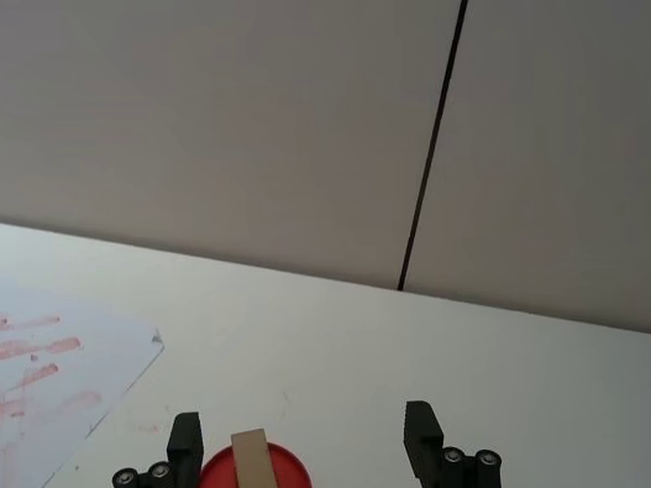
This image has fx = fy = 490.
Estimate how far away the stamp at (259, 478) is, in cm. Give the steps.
Real span ≈ 1.9 cm
Edge pixels: (237, 483), (275, 475)
Span in the image = sqrt((275 - 237)^2 + (483 - 475)^2) = 39 px
Depth = focal length * real span / span in the image = 490 * 1.9 / 39 = 23.9 cm
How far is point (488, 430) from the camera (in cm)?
32.9
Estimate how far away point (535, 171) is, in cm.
37.7
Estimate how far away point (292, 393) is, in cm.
34.0
